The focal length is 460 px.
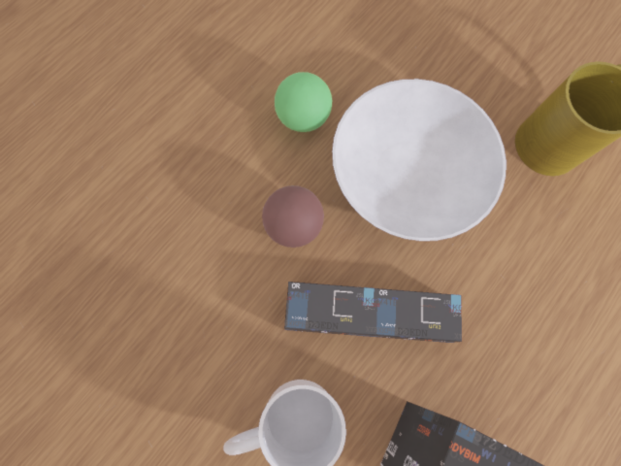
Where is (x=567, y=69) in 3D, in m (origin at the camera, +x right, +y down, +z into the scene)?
(0.333, -0.212, 0.599)

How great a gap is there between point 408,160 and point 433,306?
18.0 cm

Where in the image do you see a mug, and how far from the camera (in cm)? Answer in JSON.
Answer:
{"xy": [563, 130], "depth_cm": 48.0}

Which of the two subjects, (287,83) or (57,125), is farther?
(57,125)

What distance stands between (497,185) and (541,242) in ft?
0.311

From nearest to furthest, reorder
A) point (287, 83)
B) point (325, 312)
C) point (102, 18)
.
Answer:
point (325, 312)
point (287, 83)
point (102, 18)

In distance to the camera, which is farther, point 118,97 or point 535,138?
point 118,97

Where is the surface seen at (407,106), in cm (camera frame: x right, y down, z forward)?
(11.5, -15.1, 55.1)

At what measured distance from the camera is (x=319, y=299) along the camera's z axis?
472mm

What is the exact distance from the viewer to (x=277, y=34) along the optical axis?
0.595 m

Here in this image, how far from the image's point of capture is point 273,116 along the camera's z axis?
0.565 metres

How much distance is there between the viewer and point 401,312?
1.547ft

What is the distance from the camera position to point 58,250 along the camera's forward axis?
1.679 ft

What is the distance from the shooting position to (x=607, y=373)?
1.642 ft

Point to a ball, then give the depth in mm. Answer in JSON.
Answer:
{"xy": [303, 102], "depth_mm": 502}

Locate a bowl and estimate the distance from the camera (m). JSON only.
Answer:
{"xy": [419, 159], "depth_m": 0.553}

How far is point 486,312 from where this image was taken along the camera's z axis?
0.513 m

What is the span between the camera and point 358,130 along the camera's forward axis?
541 millimetres

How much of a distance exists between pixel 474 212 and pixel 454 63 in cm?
21.4

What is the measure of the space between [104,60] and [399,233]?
422 mm
